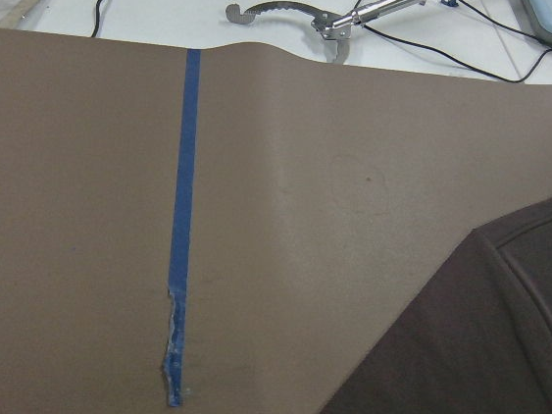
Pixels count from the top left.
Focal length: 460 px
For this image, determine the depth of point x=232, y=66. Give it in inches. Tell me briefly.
Point x=232, y=66 sits 13.8 inches from the camera.
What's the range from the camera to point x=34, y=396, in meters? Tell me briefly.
The camera is separated from point x=34, y=396 by 0.203 meters.
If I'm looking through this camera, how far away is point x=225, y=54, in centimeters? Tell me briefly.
The distance between the lens and point x=225, y=54 is 35.5 centimeters.
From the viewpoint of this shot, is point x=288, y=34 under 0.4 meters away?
no
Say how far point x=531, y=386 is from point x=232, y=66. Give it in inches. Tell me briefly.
The segment joining point x=531, y=386 and point x=232, y=66 has a length of 11.3 inches.
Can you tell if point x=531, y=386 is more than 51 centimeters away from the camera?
no
